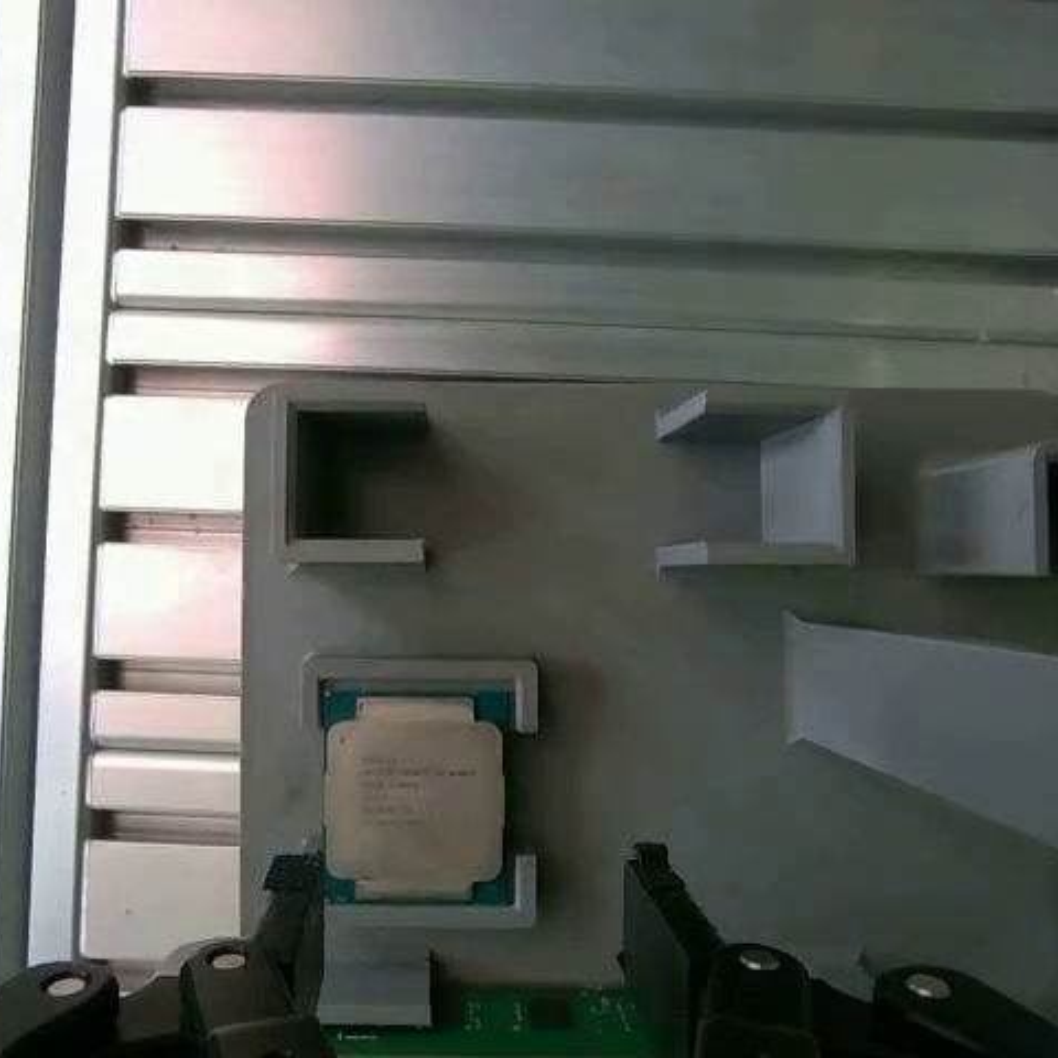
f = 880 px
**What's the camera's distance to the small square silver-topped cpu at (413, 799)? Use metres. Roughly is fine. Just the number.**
0.21

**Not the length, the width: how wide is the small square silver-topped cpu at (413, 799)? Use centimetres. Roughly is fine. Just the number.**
4

